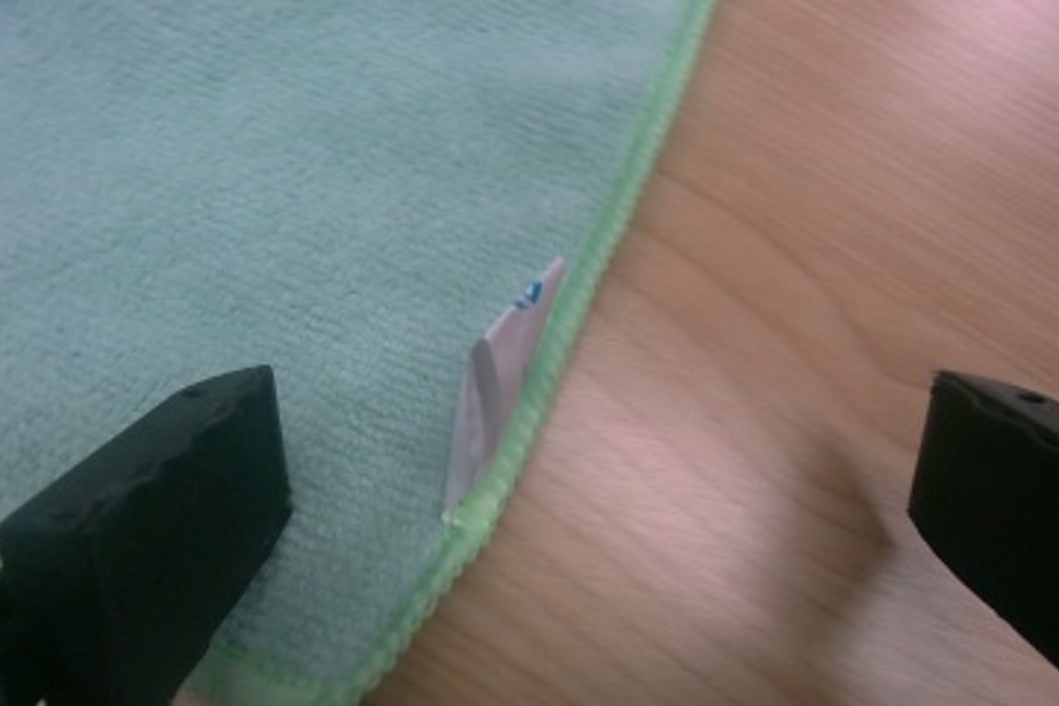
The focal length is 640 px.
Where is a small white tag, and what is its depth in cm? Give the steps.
Location: (504, 351)
Edge pixels: (444, 508), (527, 288)
Span in pixels = √((527 − 444)² + (508 − 288)²) = 235 px
Real span ≈ 3.9 cm
Depth = focal length × real span / span in pixels = 640 × 3.9 / 235 = 10.6 cm
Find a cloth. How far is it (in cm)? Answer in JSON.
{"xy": [239, 183], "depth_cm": 10.6}
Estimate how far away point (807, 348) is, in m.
0.111
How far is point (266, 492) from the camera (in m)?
0.079
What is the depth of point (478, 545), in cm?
9.6
